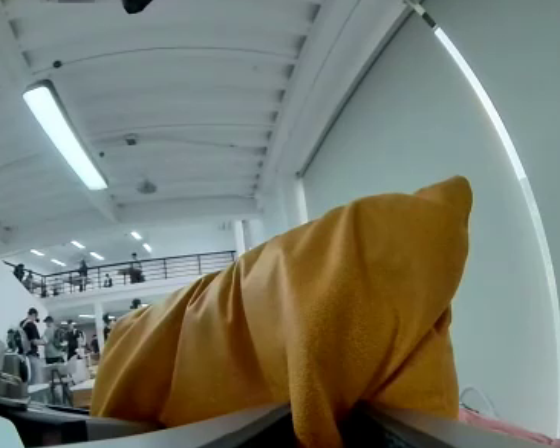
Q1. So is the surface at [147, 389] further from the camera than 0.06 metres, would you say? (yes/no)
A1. yes

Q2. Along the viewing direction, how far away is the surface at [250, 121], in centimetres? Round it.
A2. 200 centimetres from the camera.

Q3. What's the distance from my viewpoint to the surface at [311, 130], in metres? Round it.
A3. The camera is 1.81 metres from the surface at [311, 130].

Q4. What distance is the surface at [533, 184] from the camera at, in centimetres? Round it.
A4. Roughly 45 centimetres from the viewpoint.

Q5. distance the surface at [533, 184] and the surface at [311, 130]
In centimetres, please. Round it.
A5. It comes to 154 centimetres.

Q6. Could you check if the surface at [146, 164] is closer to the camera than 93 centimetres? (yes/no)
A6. no

